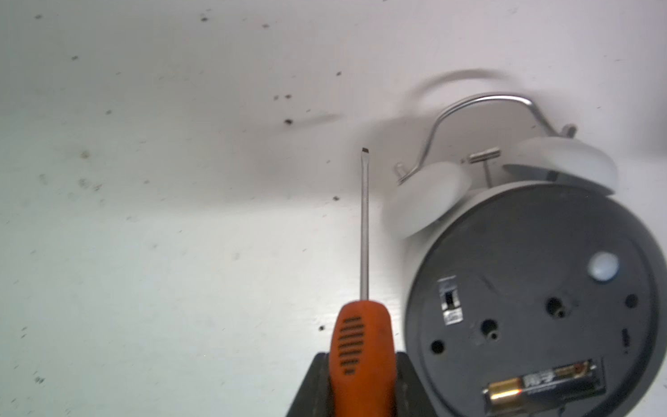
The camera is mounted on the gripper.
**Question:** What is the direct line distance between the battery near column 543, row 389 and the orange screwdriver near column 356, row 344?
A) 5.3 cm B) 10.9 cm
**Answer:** B) 10.9 cm

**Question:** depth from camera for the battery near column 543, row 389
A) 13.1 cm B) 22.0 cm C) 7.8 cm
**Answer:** A) 13.1 cm

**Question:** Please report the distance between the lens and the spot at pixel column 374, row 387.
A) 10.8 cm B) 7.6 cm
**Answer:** B) 7.6 cm

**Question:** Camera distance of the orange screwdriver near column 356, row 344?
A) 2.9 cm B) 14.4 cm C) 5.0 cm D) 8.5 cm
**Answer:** D) 8.5 cm

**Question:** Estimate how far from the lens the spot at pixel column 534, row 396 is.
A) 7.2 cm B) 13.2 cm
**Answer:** B) 13.2 cm

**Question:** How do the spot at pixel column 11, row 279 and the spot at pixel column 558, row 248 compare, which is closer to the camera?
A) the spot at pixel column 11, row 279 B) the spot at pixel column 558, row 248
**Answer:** B) the spot at pixel column 558, row 248

